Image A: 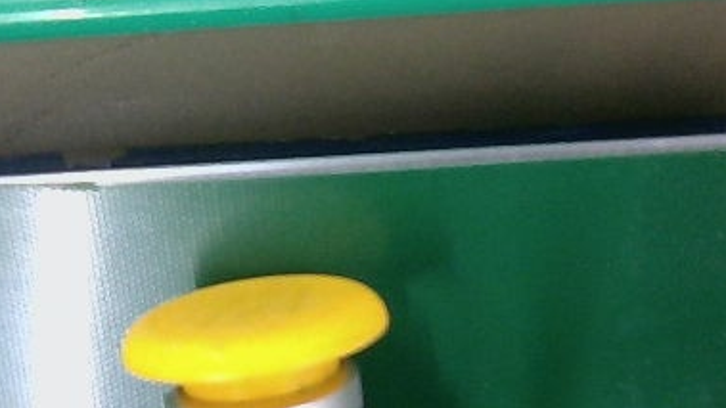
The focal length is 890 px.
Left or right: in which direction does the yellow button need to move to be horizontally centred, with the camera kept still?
right

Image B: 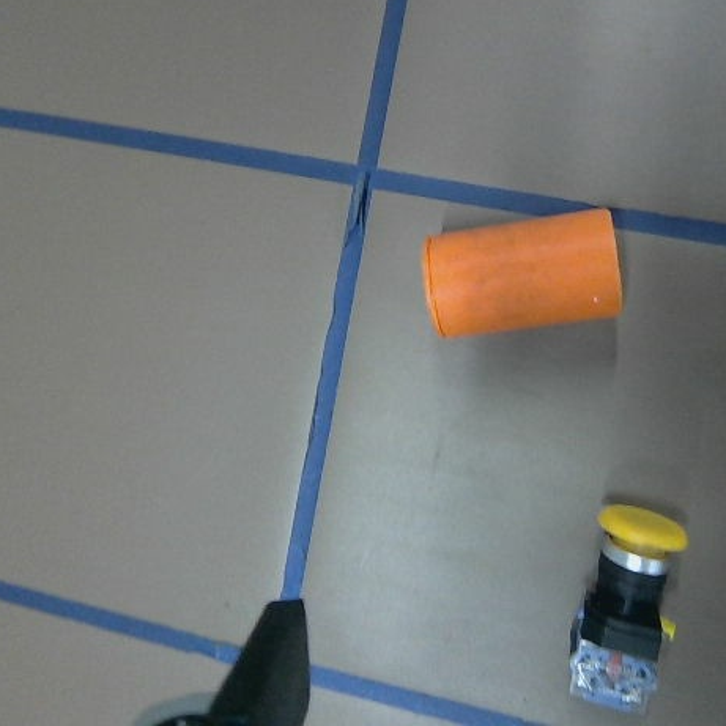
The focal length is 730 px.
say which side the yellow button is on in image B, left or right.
right

